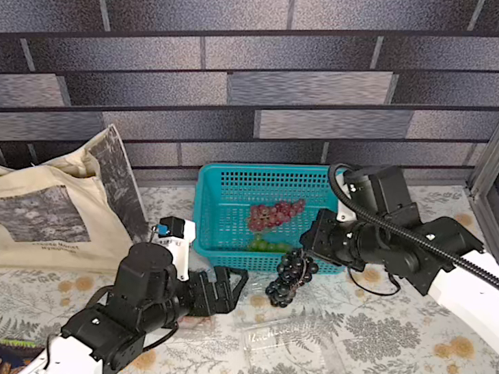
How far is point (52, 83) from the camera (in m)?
1.058
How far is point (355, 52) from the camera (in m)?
1.014
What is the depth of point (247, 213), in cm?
117.1
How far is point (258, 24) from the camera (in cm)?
97.1
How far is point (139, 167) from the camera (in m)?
1.244
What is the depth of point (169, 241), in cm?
71.2
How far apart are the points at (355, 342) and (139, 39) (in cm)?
73.6
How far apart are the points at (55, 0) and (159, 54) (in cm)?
21.6
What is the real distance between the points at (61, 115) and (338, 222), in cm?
71.2
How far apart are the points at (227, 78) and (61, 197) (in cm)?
43.1
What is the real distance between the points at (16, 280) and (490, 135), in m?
1.125
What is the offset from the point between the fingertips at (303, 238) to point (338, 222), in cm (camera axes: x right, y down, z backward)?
3.4, -2.5, 9.4
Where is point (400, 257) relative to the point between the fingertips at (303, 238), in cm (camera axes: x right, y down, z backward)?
6.4, 1.6, 25.2
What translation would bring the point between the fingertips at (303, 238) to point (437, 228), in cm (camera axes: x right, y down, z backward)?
10.9, -1.7, 24.4
